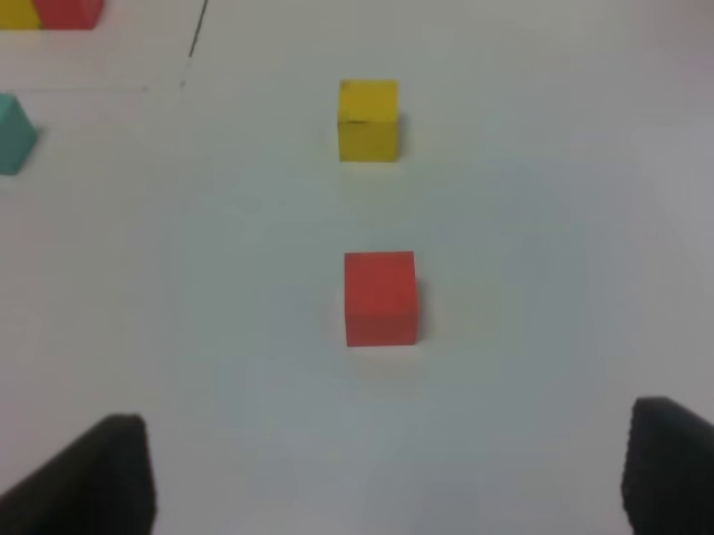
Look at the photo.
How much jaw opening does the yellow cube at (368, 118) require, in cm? 3.9 centimetres
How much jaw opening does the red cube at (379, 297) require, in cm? 4.0 centimetres
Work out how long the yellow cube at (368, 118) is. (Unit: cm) 5.5 centimetres
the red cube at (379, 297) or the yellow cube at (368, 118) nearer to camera The red cube
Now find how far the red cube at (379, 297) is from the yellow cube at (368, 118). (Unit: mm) 140 millimetres
